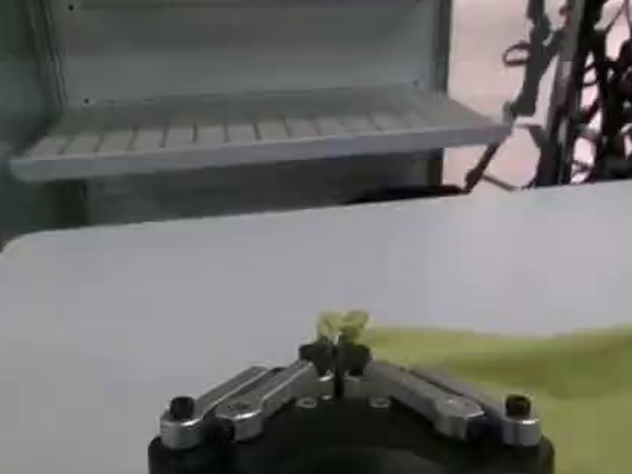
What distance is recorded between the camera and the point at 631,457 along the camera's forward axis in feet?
0.73

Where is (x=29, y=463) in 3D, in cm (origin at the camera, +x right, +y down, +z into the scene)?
(-13.4, 10.6, 23.5)

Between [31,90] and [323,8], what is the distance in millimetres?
651

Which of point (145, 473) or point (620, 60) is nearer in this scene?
point (145, 473)

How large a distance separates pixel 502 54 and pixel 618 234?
99.1 centimetres

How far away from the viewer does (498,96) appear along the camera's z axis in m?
1.33

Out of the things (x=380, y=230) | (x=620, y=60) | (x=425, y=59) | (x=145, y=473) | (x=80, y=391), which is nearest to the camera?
(x=145, y=473)

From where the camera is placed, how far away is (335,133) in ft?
3.12

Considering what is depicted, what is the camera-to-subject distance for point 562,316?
1.103 feet

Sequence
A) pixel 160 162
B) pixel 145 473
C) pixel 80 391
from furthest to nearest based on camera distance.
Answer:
pixel 160 162 > pixel 80 391 > pixel 145 473

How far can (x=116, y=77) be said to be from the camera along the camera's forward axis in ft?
3.67

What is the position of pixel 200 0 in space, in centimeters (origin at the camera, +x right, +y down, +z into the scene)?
(-25.4, -51.8, 109.3)

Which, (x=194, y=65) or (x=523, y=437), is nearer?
(x=523, y=437)

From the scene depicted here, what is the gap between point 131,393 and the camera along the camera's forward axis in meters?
0.28

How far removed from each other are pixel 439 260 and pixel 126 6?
97.9 centimetres

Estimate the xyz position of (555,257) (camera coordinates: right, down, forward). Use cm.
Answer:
(19.0, 1.6, 40.7)

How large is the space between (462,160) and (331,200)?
396 mm

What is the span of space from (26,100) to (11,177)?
191mm

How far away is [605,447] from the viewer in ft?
0.75

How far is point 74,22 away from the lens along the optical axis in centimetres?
106.0

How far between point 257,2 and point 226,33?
96 mm

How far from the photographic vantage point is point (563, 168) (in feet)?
3.70

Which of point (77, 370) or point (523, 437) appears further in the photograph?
point (77, 370)
